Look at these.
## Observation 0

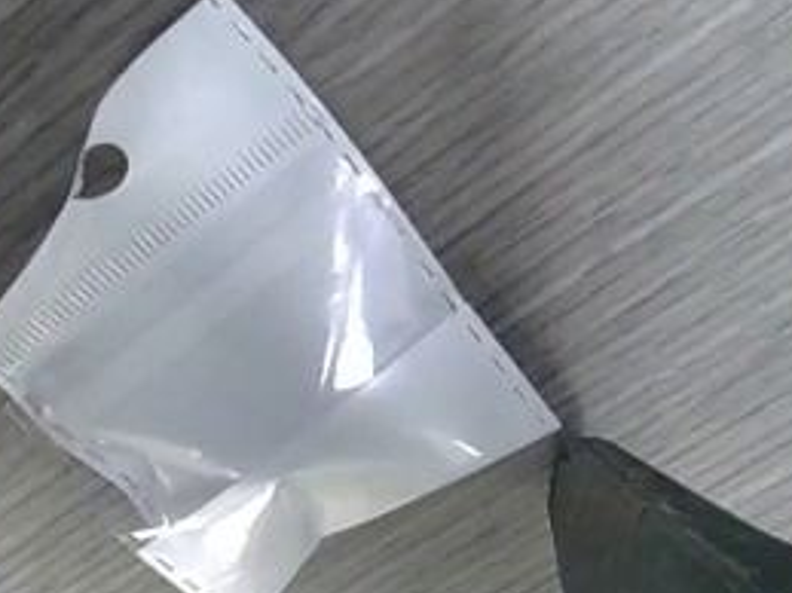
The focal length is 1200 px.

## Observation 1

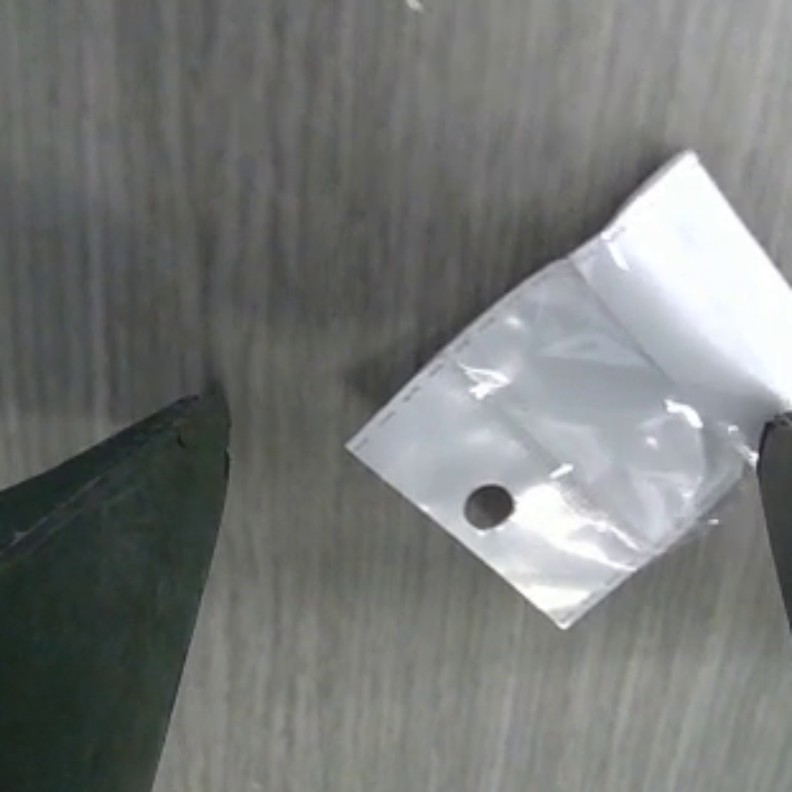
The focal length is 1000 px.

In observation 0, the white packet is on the left.
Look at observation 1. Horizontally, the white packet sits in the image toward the right.
